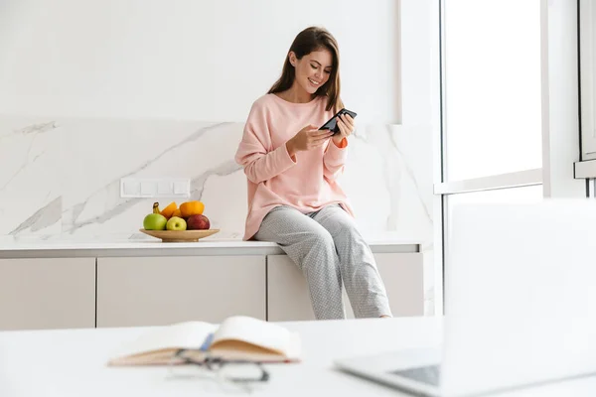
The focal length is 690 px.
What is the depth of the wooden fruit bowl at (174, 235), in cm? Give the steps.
Endpoints: (139, 231), (218, 231)
Actual span ≈ 28.9 cm
Span in the image = 218 - 139 = 79 px
Distance from the camera = focal length × actual span / span in the image = 690 × 28.9 / 79 = 252.4 cm
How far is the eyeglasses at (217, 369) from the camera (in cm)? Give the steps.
Endpoints: (176, 357), (270, 375)
Actual span ≈ 9.3 cm
Span in the image = √((270 - 176)² + (375 - 357)²) = 96 px
Distance from the camera = focal length × actual span / span in the image = 690 × 9.3 / 96 = 66.8 cm
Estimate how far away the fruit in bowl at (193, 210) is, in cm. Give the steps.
Endpoints: (179, 210), (204, 205)
Actual span ≈ 9.7 cm
Span in the image = √((204 - 179)² + (210 - 205)²) = 25 px
Distance from the camera = focal length × actual span / span in the image = 690 × 9.7 / 25 = 267.7 cm
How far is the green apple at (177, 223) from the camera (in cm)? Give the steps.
Endpoints: (166, 224), (186, 224)
Actual span ≈ 7.7 cm
Span in the image = 186 - 166 = 20 px
Distance from the camera = focal length × actual span / span in the image = 690 × 7.7 / 20 = 265.6 cm
